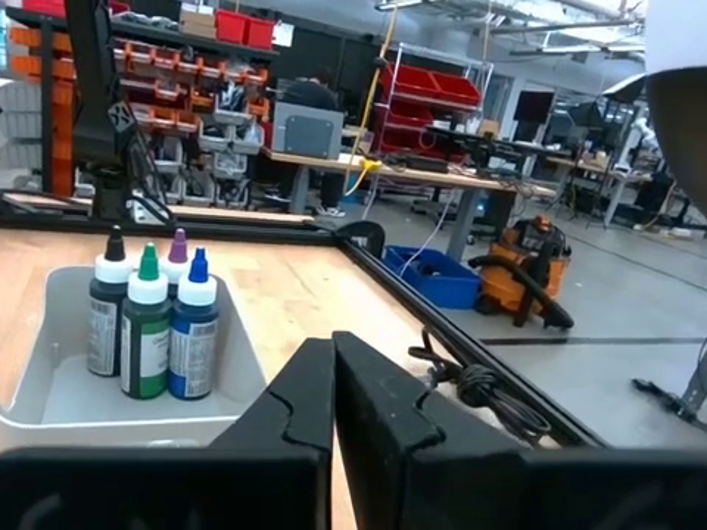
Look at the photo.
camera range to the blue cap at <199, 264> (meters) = 0.338
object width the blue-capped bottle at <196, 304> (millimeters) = 32
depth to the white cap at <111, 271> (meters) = 0.348
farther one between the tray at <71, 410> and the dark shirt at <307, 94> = dark shirt
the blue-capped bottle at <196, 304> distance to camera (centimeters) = 33.9
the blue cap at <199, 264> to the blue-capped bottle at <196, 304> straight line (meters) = 0.028
